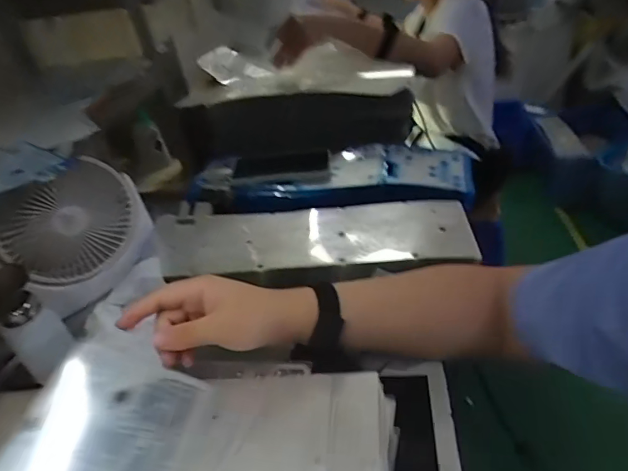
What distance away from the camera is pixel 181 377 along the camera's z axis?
15.05 inches

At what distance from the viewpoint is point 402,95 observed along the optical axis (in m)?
0.808

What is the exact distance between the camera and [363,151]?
0.743m

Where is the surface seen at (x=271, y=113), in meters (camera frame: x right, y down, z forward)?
(-0.079, -0.228, 0.833)

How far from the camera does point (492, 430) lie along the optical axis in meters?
0.576

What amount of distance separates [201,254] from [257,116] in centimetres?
34.7

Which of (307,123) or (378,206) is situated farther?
(307,123)

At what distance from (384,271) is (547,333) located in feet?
0.605

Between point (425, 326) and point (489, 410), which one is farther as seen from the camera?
point (489, 410)

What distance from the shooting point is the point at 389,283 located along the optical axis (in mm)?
444

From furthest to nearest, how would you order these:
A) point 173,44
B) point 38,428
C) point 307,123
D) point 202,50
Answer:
point 173,44 > point 202,50 > point 307,123 > point 38,428

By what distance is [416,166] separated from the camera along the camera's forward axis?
27.97 inches

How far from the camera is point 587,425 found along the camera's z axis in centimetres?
55.1

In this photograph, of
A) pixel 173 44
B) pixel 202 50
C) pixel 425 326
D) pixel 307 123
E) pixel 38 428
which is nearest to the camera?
pixel 38 428

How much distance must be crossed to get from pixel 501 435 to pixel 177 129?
714 mm

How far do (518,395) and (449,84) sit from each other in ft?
2.764

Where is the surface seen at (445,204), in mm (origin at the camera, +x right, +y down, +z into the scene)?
(185, -44, 628)

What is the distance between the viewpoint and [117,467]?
1.073 feet

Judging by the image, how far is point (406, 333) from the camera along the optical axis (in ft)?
1.405

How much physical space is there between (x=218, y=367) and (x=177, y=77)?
128.8 cm

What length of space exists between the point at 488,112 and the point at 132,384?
4.279ft

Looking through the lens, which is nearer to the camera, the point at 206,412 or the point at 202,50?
the point at 206,412

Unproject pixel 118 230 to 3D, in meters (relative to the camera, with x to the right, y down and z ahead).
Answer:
(-0.278, -0.008, 0.634)
